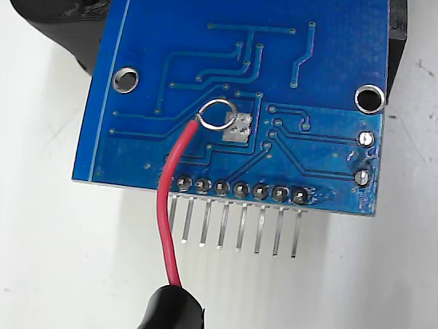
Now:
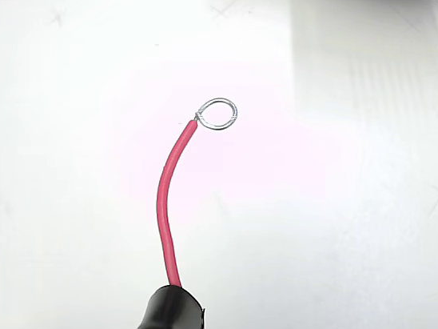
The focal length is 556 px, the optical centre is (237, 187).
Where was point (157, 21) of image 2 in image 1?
out of view
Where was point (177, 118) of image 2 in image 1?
[4, 285]
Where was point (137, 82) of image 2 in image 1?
out of view
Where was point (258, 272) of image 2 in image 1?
out of view
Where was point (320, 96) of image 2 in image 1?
[141, 281]
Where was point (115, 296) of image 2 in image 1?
out of view
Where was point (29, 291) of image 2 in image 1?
out of view
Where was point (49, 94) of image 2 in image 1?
out of view
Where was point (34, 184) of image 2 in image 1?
out of view
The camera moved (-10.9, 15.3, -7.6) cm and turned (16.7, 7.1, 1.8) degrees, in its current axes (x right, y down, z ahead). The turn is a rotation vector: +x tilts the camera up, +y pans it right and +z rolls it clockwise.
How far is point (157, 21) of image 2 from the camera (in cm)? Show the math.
Same point in image 1: out of view, so can't triangulate
Depth ≈ 31.3 cm
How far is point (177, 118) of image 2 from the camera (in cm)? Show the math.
Same point in image 1: (4, 285)
Lens distortion: too large to triangulate
Depth ≈ 27.9 cm
